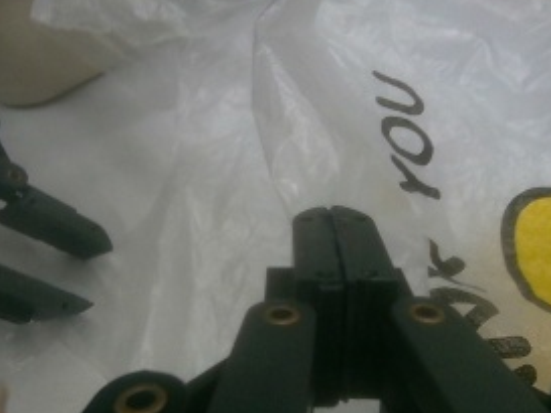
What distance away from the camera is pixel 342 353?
8.1 cm

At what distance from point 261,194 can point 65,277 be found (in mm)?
102

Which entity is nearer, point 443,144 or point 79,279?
point 79,279

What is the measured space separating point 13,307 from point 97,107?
140 millimetres

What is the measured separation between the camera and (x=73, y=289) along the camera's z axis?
203 millimetres

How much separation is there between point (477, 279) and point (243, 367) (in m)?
0.176

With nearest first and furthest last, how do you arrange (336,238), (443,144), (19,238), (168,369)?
(336,238)
(168,369)
(19,238)
(443,144)

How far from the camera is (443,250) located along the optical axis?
213 mm

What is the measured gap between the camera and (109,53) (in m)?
0.272

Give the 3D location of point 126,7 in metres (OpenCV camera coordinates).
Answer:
(-0.086, -0.115, 0.257)

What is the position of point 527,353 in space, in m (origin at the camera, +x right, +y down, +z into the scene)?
(0.106, 0.062, 0.179)

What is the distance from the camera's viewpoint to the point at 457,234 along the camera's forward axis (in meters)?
0.219

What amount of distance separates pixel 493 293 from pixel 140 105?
0.728ft

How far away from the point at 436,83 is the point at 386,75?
34 mm

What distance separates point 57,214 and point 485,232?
0.203m

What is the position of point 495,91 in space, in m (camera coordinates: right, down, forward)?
(0.146, -0.076, 0.286)

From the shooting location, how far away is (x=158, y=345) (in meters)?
0.188

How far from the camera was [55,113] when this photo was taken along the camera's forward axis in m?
0.264

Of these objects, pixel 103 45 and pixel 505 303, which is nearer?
pixel 505 303

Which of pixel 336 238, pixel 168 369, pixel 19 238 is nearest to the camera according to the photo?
pixel 336 238

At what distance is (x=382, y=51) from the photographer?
306 mm

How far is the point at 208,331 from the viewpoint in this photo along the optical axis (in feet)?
0.623

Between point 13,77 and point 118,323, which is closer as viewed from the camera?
point 118,323
